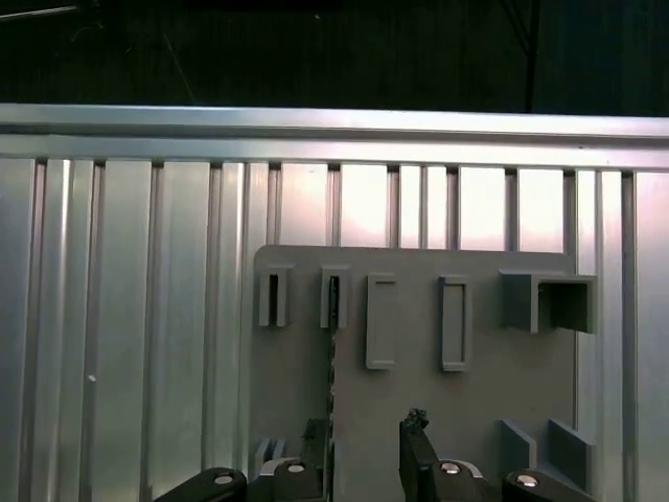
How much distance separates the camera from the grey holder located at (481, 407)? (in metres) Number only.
0.265
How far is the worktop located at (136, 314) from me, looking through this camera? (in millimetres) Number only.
272
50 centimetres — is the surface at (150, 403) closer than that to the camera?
Yes
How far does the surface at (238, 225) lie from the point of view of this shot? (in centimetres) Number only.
27.5
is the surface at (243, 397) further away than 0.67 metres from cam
No
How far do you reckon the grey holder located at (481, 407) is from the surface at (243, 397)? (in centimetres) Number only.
15.4
